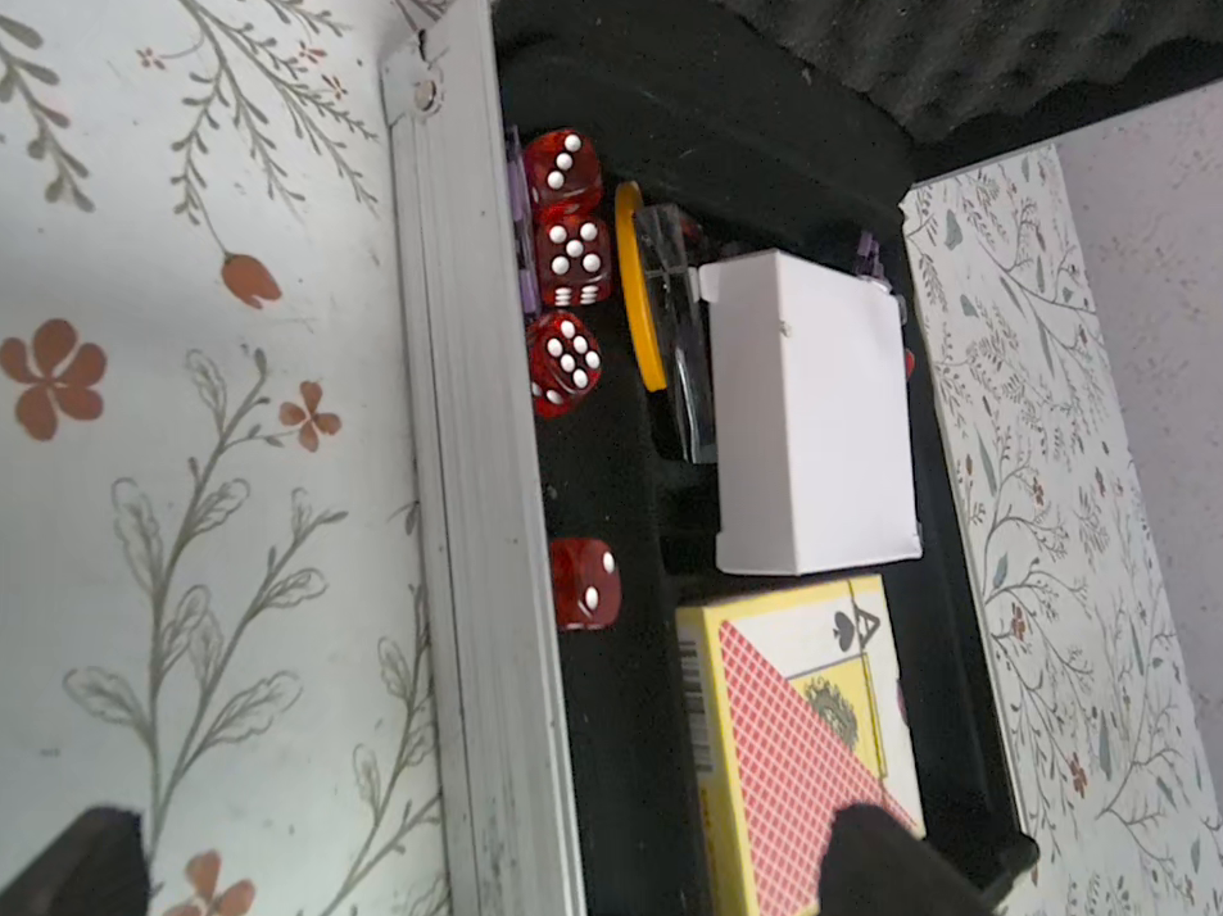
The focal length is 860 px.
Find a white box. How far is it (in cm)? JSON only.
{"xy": [806, 339], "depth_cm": 21.1}
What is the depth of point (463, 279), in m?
0.17
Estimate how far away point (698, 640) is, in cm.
18.7
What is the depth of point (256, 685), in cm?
14.2
